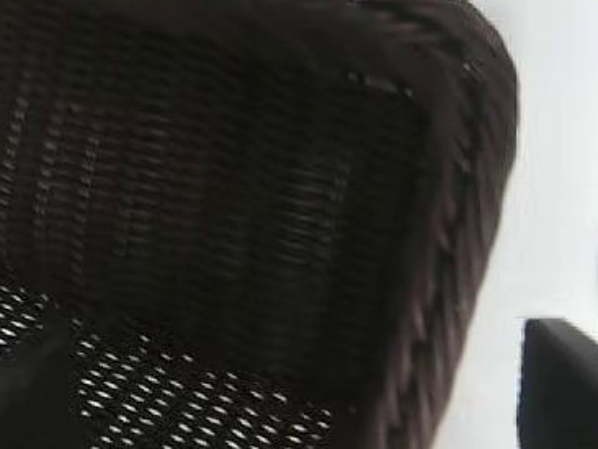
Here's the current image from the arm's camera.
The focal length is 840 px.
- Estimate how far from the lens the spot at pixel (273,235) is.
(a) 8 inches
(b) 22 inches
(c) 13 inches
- c
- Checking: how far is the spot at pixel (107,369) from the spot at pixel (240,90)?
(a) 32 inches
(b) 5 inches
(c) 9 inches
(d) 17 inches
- b
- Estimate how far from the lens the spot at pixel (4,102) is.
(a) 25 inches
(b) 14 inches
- b
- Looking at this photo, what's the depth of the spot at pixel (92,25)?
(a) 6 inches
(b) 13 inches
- b
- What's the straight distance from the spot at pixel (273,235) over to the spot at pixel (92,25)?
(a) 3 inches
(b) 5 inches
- b
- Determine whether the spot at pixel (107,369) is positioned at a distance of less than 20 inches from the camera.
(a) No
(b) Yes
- b
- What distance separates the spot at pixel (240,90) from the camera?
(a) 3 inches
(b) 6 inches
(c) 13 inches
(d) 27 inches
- c
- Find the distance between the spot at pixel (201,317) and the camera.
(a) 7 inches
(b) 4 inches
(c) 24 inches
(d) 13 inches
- d
